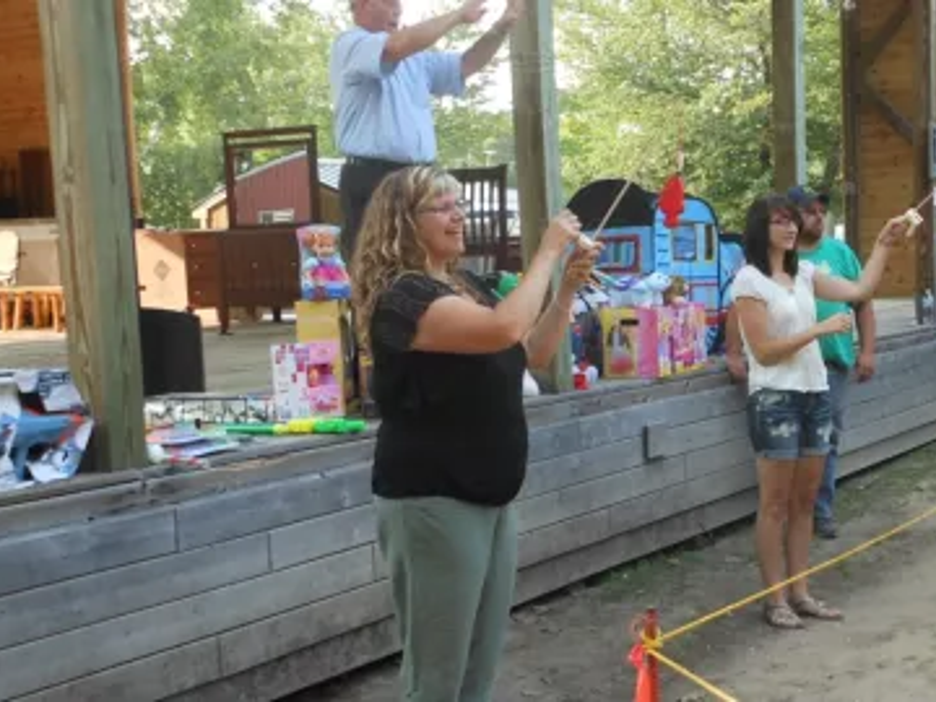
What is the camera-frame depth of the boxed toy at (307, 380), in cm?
457.0
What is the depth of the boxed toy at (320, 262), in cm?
450.0
